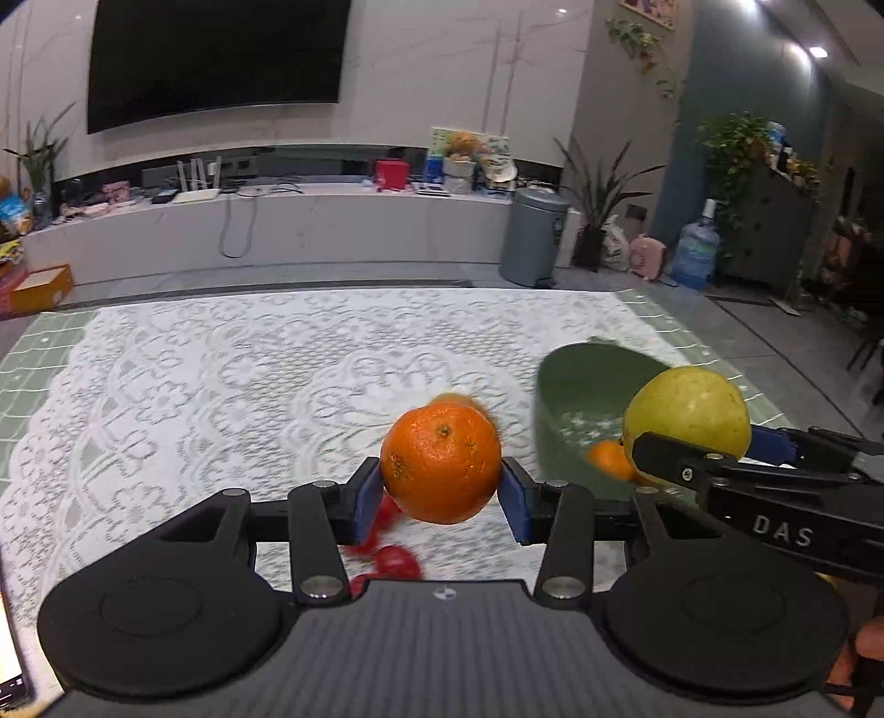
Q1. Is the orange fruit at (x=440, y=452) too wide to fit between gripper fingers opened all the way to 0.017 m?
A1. yes

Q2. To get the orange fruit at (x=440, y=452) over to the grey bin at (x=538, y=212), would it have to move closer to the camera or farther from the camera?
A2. farther

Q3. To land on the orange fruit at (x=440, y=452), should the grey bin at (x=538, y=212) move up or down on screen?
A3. down

